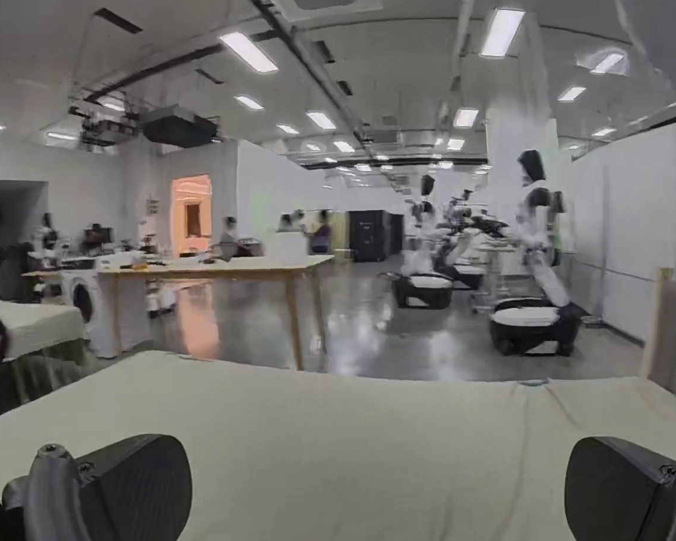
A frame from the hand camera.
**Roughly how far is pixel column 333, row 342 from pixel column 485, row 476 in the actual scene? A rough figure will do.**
Straight line: 8 ft.

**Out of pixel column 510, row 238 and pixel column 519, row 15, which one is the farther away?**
Pixel column 519, row 15 is the farther one.

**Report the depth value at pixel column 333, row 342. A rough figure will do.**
9 ft from the camera.

